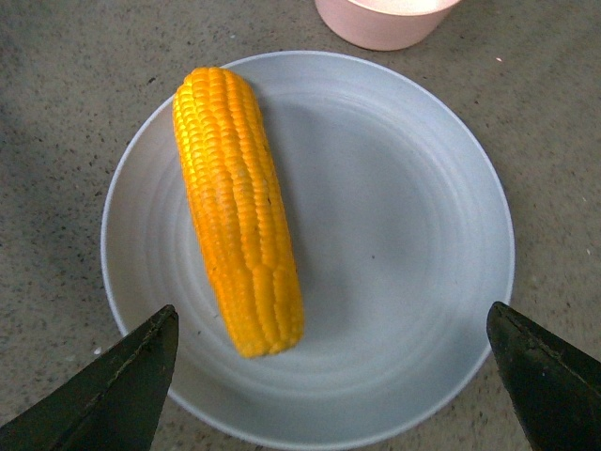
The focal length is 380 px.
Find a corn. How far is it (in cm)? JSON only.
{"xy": [228, 169], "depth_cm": 18.6}
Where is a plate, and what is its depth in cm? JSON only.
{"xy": [397, 211], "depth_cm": 23.5}
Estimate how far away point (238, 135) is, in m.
0.194
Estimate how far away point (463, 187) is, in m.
0.228
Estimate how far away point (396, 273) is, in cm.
22.2
